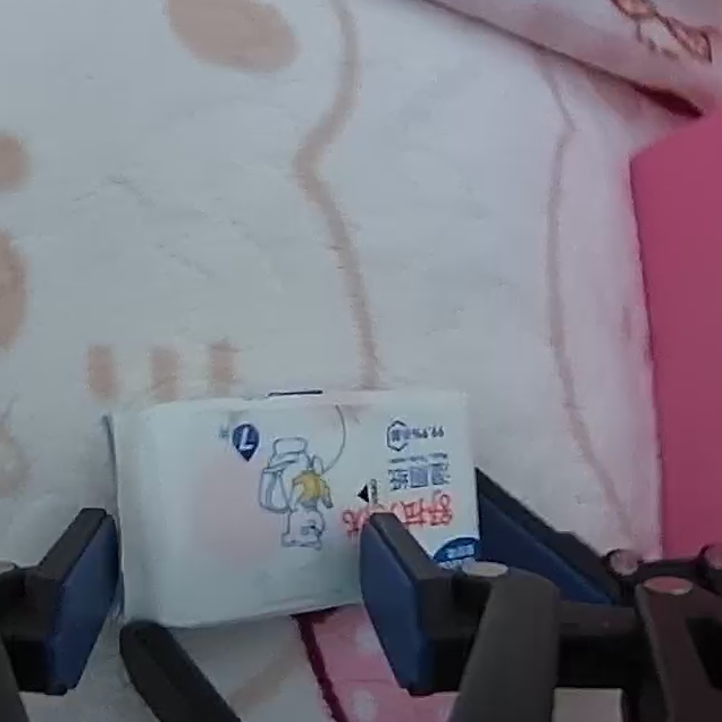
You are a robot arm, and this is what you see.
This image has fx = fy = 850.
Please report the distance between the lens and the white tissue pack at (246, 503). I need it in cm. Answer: 15.3
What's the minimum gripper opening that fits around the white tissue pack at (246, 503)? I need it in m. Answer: 0.042
